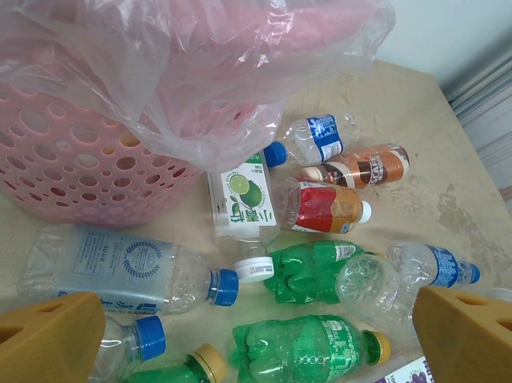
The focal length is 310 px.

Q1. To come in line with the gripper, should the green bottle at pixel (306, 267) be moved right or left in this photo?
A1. left

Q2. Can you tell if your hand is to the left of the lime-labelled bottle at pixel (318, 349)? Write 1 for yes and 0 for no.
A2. 1

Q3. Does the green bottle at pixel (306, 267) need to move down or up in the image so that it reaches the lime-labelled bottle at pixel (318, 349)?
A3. down

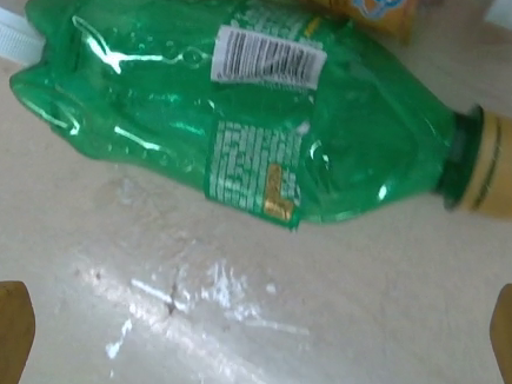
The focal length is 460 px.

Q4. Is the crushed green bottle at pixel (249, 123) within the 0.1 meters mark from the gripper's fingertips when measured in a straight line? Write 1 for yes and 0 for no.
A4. 1

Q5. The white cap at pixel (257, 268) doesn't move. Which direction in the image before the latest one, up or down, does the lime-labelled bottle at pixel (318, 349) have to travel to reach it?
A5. up

